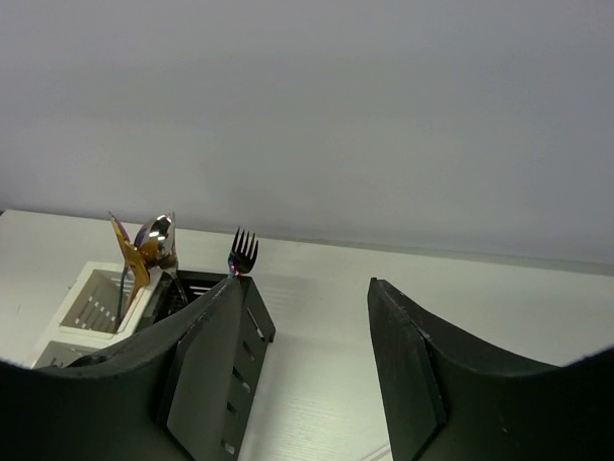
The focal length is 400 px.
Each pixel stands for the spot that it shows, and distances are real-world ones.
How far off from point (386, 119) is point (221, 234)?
0.339 meters

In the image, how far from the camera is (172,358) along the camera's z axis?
77 millimetres

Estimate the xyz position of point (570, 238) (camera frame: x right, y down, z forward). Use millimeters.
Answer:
(334, 10, 504)

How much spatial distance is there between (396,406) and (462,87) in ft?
1.184

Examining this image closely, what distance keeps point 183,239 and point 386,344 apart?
0.588m

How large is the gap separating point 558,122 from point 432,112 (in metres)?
0.120

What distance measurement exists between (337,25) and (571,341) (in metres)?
0.438

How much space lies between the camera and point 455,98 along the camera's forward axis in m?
0.397

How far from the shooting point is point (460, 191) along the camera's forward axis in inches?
19.22

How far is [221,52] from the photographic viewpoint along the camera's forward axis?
0.415 m

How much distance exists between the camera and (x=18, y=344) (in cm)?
56.9

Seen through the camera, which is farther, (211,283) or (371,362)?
(371,362)

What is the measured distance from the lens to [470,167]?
456 millimetres

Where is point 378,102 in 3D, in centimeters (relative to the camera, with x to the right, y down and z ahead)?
(7.5, -13.4, 42.1)

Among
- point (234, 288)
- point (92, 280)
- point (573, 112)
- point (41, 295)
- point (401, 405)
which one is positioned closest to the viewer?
point (401, 405)

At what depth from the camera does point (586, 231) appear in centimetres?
48.9

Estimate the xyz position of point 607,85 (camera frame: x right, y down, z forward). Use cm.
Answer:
(26.7, -12.9, 35.4)

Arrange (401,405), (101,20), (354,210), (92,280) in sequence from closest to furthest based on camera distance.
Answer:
(401,405)
(101,20)
(92,280)
(354,210)

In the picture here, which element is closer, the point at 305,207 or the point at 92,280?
the point at 92,280

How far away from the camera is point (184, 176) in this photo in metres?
0.588

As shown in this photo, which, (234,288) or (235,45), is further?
(235,45)

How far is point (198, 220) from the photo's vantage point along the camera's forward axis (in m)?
0.665

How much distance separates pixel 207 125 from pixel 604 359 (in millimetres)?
511
